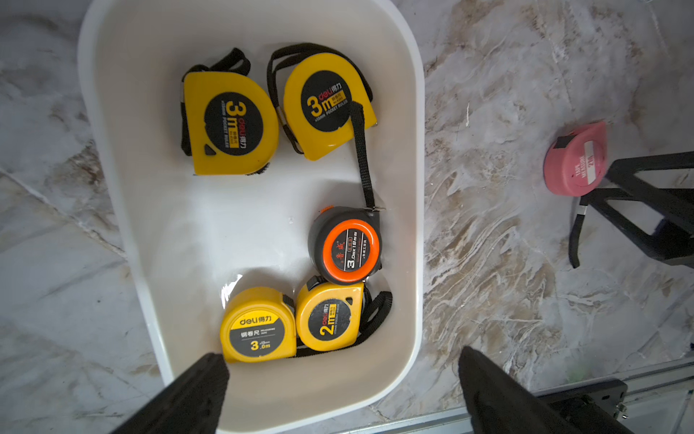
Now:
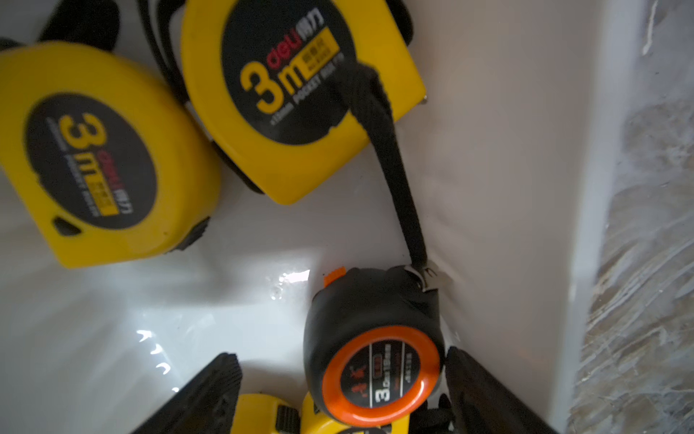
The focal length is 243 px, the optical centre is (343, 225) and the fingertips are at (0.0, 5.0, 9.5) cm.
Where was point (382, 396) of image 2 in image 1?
[350, 264]
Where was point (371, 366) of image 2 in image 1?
[346, 243]
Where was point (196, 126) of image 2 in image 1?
[279, 117]
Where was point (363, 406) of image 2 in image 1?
[341, 269]
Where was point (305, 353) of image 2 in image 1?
[312, 237]
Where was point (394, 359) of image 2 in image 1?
[358, 242]
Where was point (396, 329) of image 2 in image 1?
[360, 222]
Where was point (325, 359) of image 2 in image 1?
[325, 234]
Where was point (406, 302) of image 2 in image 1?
[364, 213]
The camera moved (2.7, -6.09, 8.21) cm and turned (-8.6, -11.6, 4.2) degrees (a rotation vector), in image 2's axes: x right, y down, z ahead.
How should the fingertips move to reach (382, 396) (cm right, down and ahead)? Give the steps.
Same point in image 1: (350, 264)
Lens distortion: small
Without the rotation = (350, 264) rotated by (8.6, 11.6, -4.2) degrees = (401, 225)
Parallax in y = 225 - 396 = -171 px
Pixels from centre = 225 - 225 = 0 px
Depth = (focal length * move down - pixels from centre * move ahead) / parallax = (243 * (-6.09) - 0 * 8.21) / (-171) = (-1479.87 - 0) / (-171) = -1479.87 / (-171) = 8.7 cm
Right of the camera ~ 1.4 cm
Down from the camera ~ 5.7 cm
From the fingertips = (right, down, depth) - fingertips = (1.4, 5.7, 8.7) - (0.0, 5.0, 9.5) = (1.4, 0.7, -0.8) cm
Is that point where the fingertips would close? yes
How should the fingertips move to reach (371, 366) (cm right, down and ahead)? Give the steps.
Same point in image 1: (346, 243)
Lens distortion: small
Without the rotation = (346, 243) rotated by (8.6, 11.6, -4.2) degrees = (396, 204)
Parallax in y = 204 - 366 = -162 px
Pixels from centre = 204 - 225 = -21 px
Depth = (focal length * move down - pixels from centre * move ahead) / parallax = (243 * (-6.09) - (-21) * 8.21) / (-162) = (-1479.87 - (-172.41)) / (-162) = -1307.46 / (-162) = 8.1 cm
Right of the camera ~ 0.9 cm
Down from the camera ~ 4.4 cm
From the fingertips = (right, down, depth) - fingertips = (0.9, 4.4, 8.1) - (0.0, 5.0, 9.5) = (0.9, -0.6, -1.4) cm
Is that point where the fingertips would close? maybe
